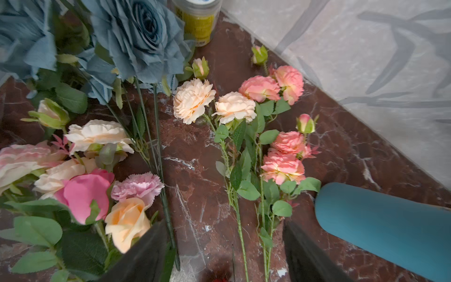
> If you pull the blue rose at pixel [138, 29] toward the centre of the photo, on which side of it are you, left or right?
Right.
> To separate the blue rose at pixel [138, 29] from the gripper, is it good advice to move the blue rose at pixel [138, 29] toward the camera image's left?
Yes.
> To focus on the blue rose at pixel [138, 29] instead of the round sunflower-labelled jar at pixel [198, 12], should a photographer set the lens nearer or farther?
Nearer.
